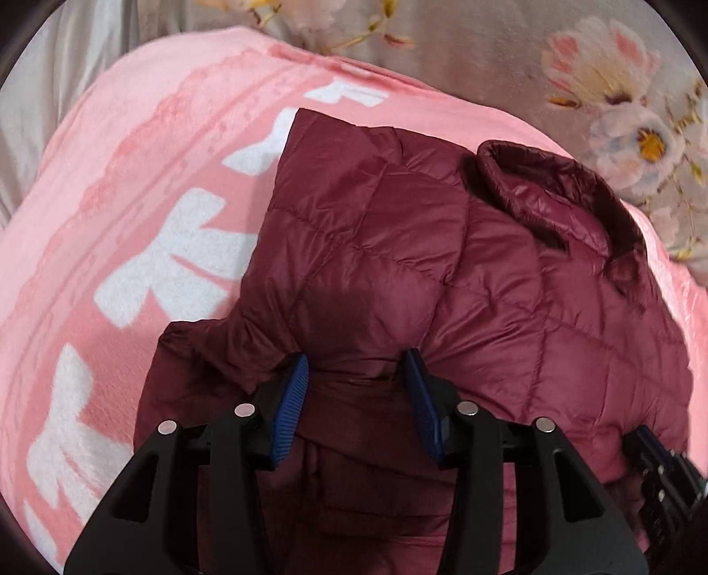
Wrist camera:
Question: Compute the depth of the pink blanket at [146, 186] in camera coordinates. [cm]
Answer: Around 17 cm.

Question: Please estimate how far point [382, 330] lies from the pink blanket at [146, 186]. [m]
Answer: Around 0.22 m.

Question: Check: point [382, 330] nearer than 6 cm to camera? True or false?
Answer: False.

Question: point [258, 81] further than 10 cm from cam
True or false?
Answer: True.

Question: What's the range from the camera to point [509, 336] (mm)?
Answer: Around 116 mm.

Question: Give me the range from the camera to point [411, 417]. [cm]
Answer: Around 10 cm.

